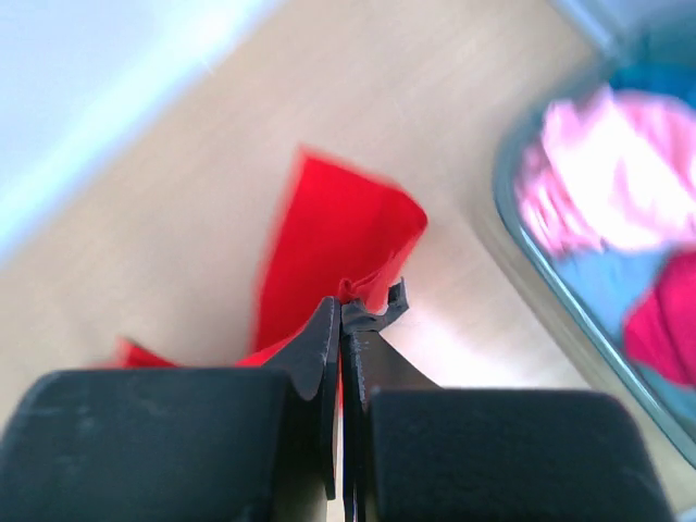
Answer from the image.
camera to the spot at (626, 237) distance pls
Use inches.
13.8 in
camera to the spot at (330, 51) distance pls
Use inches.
20.7 in
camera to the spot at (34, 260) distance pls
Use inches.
25.3 in
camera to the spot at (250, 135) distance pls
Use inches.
21.7 in
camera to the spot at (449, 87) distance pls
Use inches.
18.9 in
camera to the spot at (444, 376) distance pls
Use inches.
18.3 in
